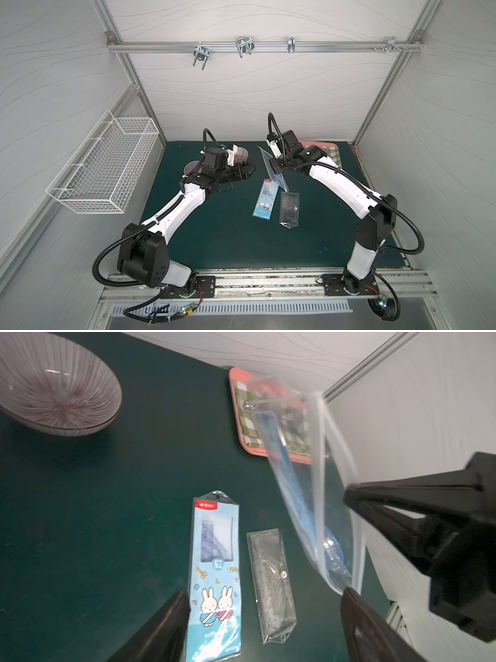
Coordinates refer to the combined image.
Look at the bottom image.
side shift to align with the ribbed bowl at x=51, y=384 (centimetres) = left: 25.1
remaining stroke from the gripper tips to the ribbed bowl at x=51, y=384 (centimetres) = 19.7
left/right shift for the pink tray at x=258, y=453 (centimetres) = left: 1.1
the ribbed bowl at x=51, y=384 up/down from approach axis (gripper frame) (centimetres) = up: 9.0
